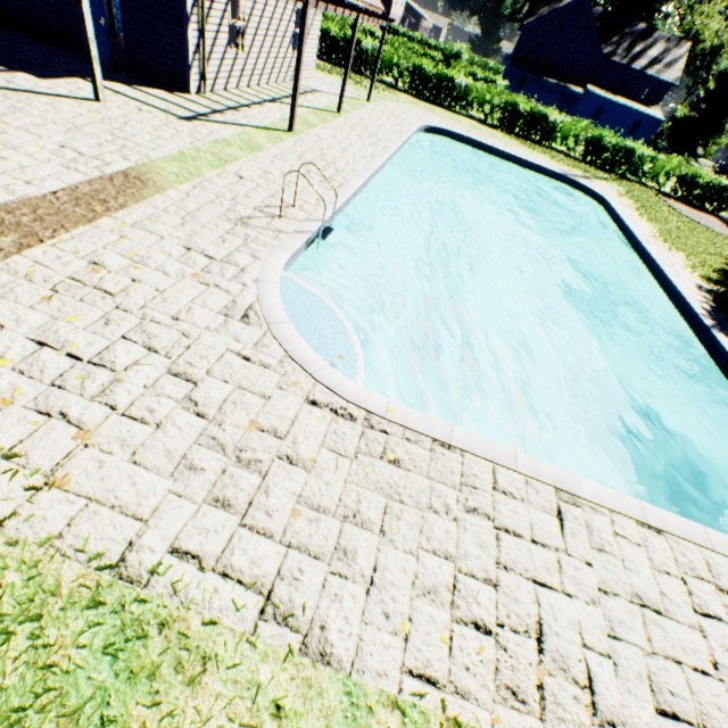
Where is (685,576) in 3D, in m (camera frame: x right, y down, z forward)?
(3.51, 2.32, 3.98)

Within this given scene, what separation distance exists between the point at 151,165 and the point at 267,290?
4.39 metres

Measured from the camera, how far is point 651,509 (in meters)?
4.46

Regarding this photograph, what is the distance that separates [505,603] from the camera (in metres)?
3.26

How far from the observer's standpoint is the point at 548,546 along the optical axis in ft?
12.4

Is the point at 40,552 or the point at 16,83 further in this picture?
the point at 16,83

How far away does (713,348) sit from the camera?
9023 millimetres

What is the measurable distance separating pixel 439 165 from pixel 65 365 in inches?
829

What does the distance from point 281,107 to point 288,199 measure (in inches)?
304

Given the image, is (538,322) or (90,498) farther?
(538,322)

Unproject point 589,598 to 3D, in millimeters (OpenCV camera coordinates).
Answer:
(2172, 2260, 3502)

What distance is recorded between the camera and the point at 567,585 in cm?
354

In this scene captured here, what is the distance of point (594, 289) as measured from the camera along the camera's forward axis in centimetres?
1556

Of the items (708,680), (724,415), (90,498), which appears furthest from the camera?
(724,415)

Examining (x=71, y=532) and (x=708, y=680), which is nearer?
(x=71, y=532)

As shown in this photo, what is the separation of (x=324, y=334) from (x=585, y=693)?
178 inches

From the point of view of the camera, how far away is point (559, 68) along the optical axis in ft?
159

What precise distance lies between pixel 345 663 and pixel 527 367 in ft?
28.7

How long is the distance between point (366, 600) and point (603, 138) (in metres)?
30.7

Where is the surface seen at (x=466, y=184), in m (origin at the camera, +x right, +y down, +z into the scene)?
(5.80, -10.09, 20.50)

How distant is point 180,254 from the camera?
548 centimetres

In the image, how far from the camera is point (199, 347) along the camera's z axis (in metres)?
4.33

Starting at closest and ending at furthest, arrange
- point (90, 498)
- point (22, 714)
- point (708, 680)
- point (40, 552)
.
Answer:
1. point (22, 714)
2. point (40, 552)
3. point (90, 498)
4. point (708, 680)
